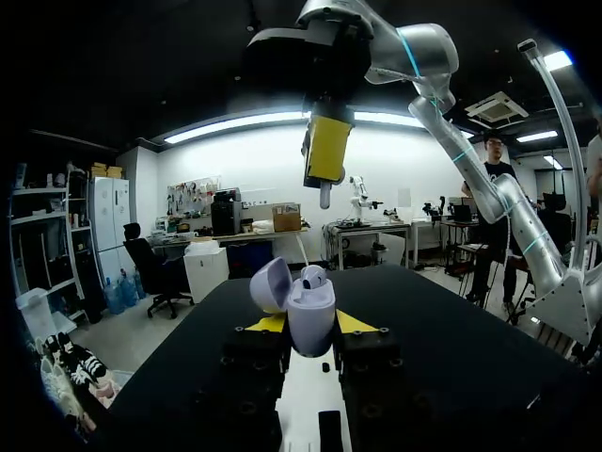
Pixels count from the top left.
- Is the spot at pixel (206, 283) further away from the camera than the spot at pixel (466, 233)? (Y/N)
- N.
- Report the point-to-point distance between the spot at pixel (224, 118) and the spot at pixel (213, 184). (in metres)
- 1.1 meters.
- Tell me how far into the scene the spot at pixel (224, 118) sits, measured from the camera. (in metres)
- 2.5 meters.
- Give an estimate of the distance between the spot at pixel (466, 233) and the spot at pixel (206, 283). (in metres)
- 4.0 meters.
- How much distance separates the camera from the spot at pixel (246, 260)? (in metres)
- 2.7 meters.
